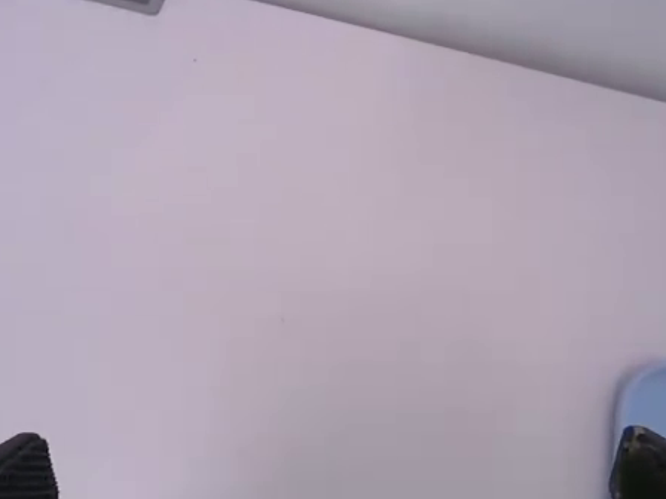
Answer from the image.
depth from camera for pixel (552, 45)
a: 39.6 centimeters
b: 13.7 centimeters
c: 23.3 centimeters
a: 39.6 centimeters
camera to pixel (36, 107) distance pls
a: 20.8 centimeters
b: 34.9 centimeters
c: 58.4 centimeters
b: 34.9 centimeters
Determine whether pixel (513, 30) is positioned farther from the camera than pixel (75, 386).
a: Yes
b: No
a: Yes
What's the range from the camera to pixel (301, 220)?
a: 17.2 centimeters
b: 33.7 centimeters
b: 33.7 centimeters
